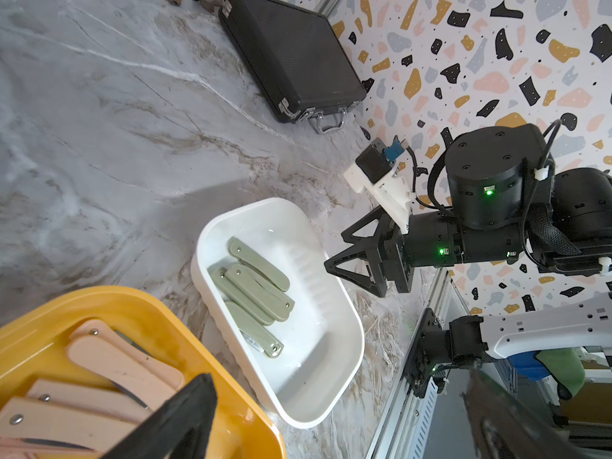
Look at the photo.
How much more must the gripper move forward for its fingers to be level with the yellow storage box seen at (223, 381)? Report lengths in cm. 9
Sideways, where's the yellow storage box seen at (223, 381) compared to the fingertips? Report lengths in cm. Positive means right. -11
